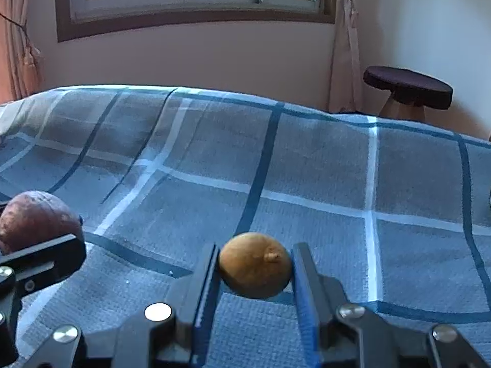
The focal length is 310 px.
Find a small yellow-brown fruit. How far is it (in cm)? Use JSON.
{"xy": [254, 265], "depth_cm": 10.4}
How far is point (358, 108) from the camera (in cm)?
233.5
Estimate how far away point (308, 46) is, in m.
1.98
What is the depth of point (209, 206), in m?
0.26
